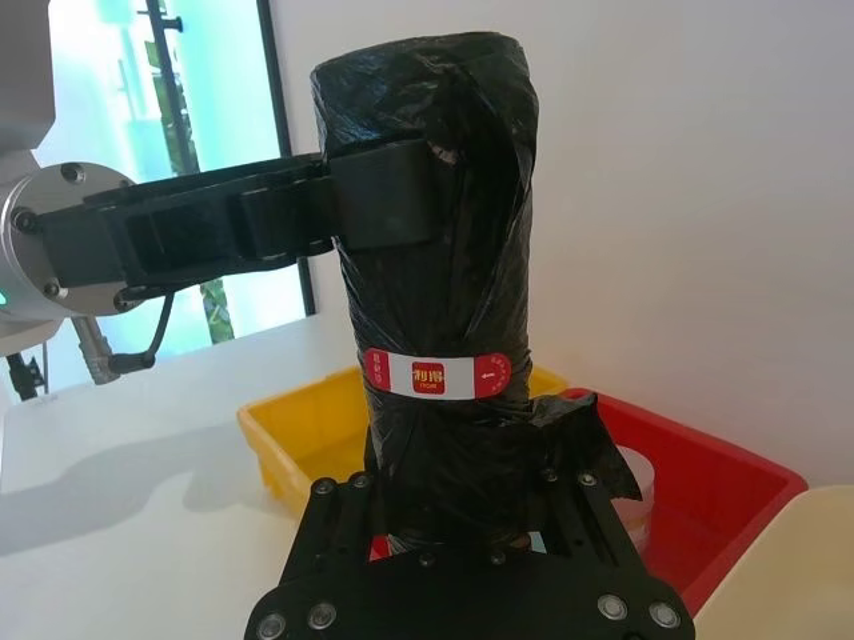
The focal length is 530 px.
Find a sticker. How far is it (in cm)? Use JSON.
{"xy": [431, 379], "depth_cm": 12.7}
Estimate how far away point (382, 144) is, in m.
0.11
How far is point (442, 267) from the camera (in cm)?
11.6
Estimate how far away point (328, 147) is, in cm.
11.1
